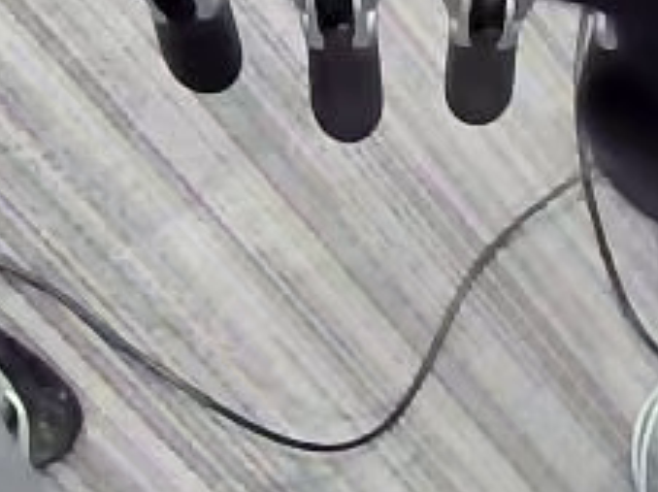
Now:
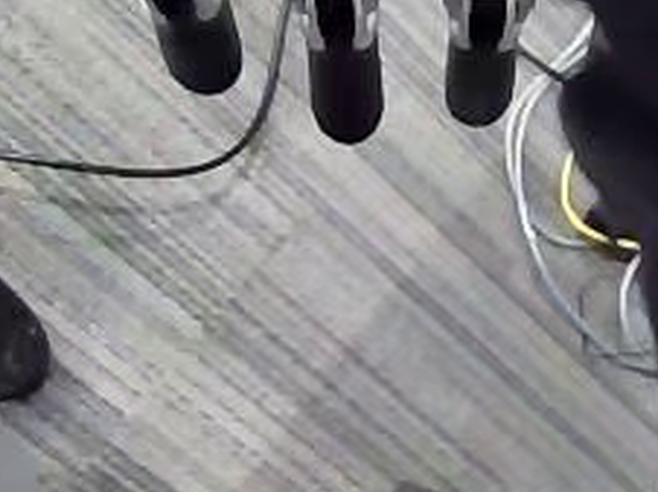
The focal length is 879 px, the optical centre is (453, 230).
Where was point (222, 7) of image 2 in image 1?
on the gripper
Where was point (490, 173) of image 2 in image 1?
[615, 467]
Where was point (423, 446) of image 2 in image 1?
out of view
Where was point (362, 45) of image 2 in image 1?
on the gripper
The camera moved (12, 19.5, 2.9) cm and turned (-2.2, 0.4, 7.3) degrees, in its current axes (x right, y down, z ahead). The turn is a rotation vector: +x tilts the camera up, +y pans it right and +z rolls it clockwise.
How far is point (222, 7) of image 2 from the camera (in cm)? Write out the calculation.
Same point in image 1: it moves with the camera, so can't triangulate
Estimated depth ≈ 16.6 cm
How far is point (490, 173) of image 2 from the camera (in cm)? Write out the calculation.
Same point in image 1: (615, 467)
Lens distortion: small
With the camera's turn undone = (615, 467) rotated by (2.2, -0.4, -7.3) degrees = (634, 409)
Disparity in y = 409 − 173 = 236 px
Pixels from centre = 409 − 230 = 179 px
Depth = (focal length × move down − pixels from centre × move ahead) ÷ disparity = (879 × 19.5 − 179 × 2.9) ÷ 236 = (17140.5 − 519.1) ÷ 236 = 16621.4 ÷ 236 = 70.4 cm
